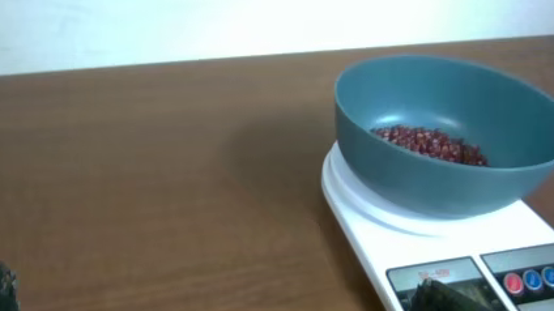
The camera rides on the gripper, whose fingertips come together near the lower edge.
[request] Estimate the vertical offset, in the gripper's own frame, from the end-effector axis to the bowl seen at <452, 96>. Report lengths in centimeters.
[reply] 5.3cm down
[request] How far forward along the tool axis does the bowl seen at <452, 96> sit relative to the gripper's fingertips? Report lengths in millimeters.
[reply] about 297mm
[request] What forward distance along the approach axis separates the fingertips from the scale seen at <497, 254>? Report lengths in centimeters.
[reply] about 16.9cm
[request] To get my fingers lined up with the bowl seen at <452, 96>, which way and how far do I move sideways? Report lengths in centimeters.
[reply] 21.2cm to the right
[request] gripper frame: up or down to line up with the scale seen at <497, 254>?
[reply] down
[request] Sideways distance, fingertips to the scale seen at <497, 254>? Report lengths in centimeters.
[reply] 20.0cm to the right
